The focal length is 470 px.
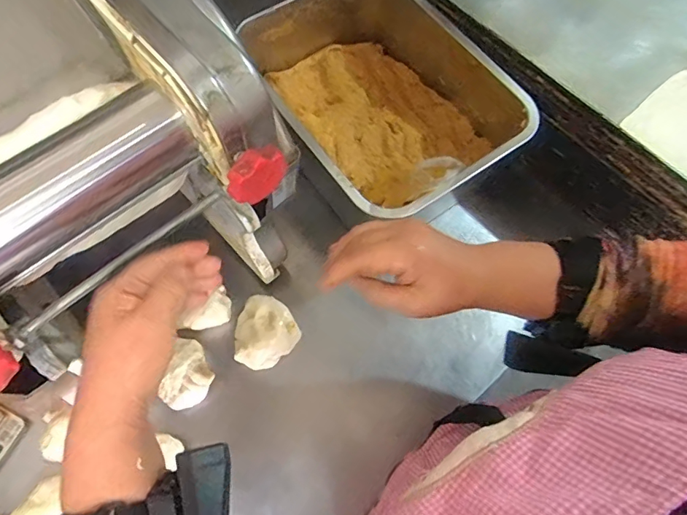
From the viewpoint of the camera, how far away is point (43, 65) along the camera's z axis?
346 millimetres

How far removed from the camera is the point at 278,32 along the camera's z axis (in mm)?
666

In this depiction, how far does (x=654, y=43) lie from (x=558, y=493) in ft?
2.159

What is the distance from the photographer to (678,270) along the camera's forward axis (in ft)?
1.155

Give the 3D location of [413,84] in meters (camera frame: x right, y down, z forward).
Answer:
(0.104, -0.258, 0.708)

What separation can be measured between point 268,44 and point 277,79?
50 millimetres

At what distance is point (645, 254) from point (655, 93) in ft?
1.226

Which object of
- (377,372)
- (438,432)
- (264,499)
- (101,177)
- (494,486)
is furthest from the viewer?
(377,372)

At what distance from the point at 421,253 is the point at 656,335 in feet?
0.599

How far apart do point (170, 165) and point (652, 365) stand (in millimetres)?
366

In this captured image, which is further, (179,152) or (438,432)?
(438,432)

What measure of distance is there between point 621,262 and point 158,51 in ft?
1.168

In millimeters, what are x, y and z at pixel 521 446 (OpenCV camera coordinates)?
(106, 112, 282)

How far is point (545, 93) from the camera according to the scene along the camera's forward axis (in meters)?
0.596

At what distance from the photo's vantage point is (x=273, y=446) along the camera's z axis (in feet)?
1.818

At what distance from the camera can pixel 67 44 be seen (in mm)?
348

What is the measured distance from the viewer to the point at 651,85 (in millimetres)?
628

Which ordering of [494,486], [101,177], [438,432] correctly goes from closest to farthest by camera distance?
[494,486], [101,177], [438,432]

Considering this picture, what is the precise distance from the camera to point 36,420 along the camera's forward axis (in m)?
0.551

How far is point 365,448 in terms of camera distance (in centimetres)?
56.5

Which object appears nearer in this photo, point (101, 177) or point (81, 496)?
point (81, 496)

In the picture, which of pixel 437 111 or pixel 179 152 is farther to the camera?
pixel 437 111

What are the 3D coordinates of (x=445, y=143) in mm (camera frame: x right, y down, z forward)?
(145, -162, 671)
